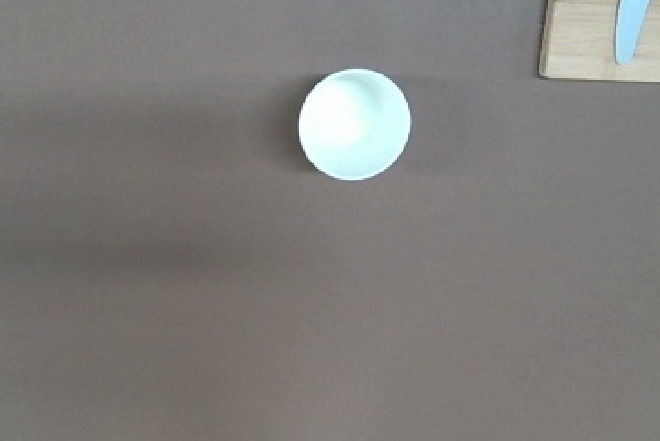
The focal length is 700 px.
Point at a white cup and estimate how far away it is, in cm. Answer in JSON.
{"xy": [356, 117], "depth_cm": 55.4}
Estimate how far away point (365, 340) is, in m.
0.624
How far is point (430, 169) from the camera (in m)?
0.574
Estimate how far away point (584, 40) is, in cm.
52.4
